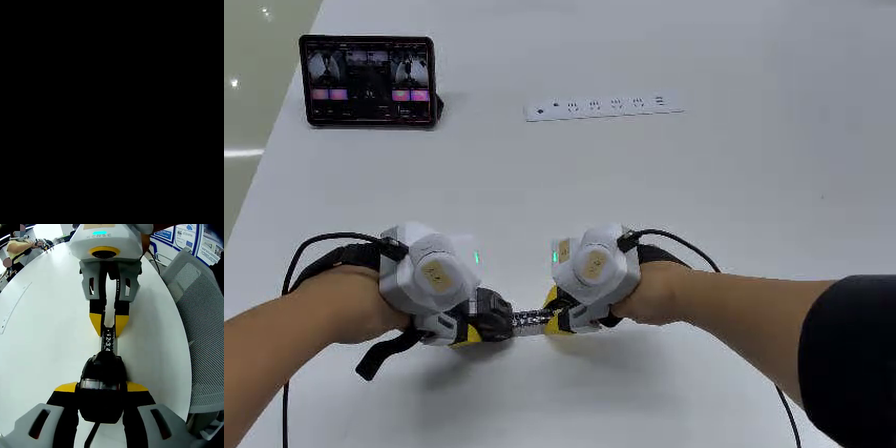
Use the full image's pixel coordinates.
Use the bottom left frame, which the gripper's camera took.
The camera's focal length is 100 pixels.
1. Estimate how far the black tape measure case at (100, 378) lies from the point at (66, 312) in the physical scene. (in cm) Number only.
20.2
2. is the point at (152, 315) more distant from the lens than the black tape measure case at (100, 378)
Yes.
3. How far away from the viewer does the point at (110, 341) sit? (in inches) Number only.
7.2
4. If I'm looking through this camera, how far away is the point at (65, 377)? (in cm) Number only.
16.3
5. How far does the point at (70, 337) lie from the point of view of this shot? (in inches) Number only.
7.7
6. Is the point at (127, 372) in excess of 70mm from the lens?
Yes.
